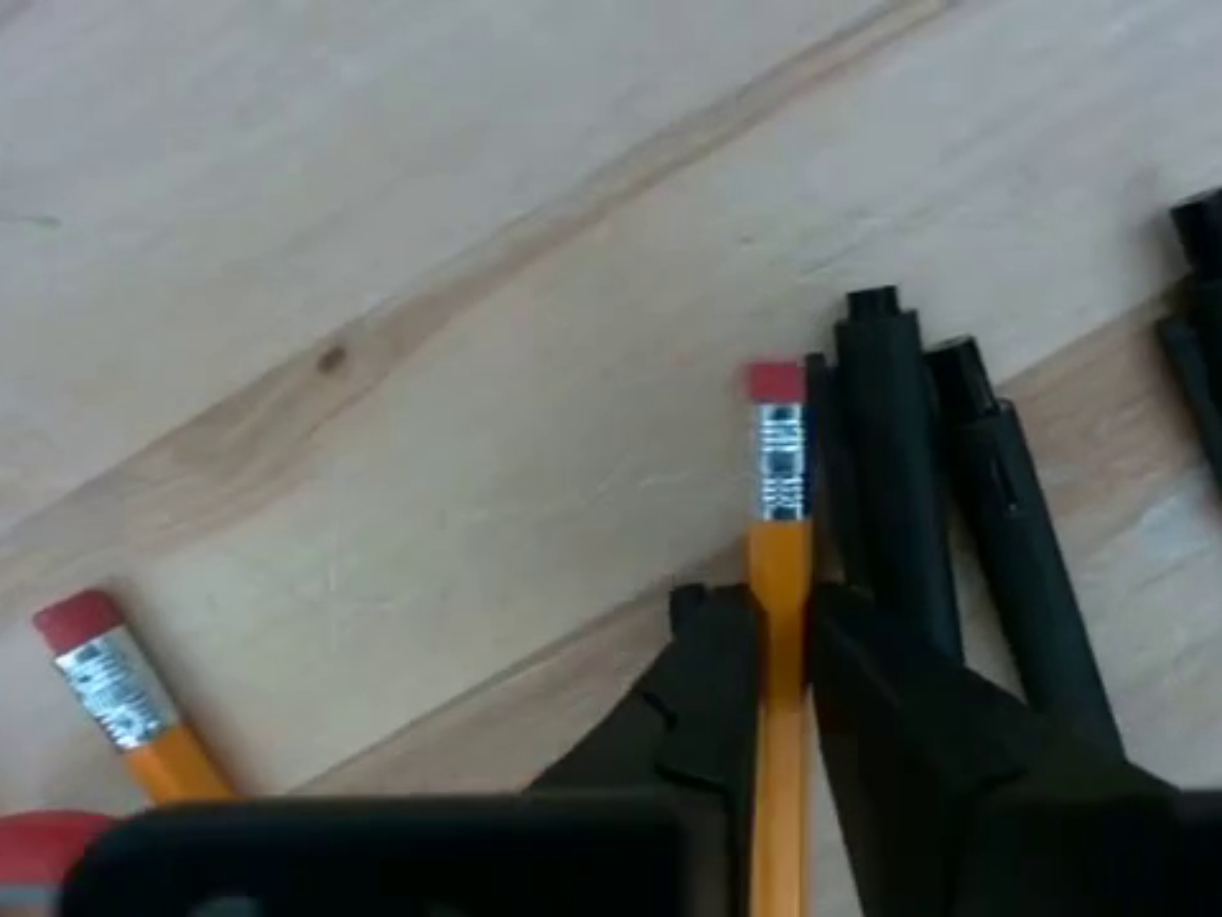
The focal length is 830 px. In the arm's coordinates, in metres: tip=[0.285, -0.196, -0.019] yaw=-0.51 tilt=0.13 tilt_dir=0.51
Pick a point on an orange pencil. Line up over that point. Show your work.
Orange pencil: pixel (772, 513)
Where the gripper would land: (777, 610)
Gap right in the image ~ -0.003 m
Gap up in the image ~ 0.017 m
Image right, in the arm's axes = (cos(yaw), sin(yaw)) = (cos(-0.51), sin(-0.51)) = (0.873, -0.488)
Image up, in the arm's axes = (-sin(yaw), cos(yaw)) = (0.488, 0.873)
Move = gap right * image right + gap up * image up = -0.003 * (0.873, -0.488) + 0.017 * (0.488, 0.873) = (0.006, 0.016) m
Goal = tip + move = (0.285, -0.196) + (0.006, 0.016) = (0.291, -0.180) m
Distance to move = sqrt(0.006**2 + 0.016**2) = 0.017 m
Lined up to begin with (within 0.02 m)? 0.017 < 0.02, so yes
